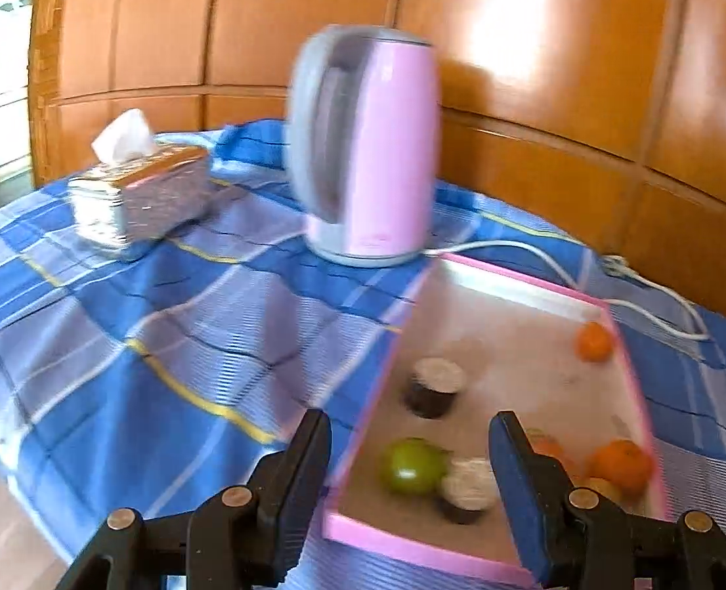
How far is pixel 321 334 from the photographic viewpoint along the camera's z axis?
1.061 ft

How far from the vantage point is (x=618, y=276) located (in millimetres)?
481

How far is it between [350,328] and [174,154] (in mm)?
332

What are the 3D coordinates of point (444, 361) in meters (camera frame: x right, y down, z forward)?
(0.053, 0.044, 0.261)

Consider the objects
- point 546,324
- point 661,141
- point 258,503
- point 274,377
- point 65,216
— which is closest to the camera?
point 258,503

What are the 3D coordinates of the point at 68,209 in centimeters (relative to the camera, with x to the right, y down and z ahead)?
(-49.9, -14.7, 53.3)

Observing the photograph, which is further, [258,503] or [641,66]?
[641,66]

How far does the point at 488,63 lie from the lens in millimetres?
470

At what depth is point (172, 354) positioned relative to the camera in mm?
283

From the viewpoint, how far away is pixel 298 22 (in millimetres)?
551

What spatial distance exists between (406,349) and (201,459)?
0.17 meters

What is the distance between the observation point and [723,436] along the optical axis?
0.24m

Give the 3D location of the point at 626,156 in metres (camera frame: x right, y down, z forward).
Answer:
(0.353, -0.196, 0.440)

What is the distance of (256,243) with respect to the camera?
1.484ft

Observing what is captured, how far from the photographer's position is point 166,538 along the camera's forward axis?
2.61 inches

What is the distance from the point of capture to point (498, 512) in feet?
0.64

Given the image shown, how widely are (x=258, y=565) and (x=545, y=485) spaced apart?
0.207 ft

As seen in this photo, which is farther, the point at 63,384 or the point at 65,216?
the point at 65,216

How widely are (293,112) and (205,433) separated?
0.25 metres

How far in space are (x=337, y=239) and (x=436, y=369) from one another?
202 millimetres

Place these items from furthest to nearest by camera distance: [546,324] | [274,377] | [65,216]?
[65,216]
[546,324]
[274,377]

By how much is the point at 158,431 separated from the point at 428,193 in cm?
34.6

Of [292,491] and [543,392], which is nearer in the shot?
[292,491]
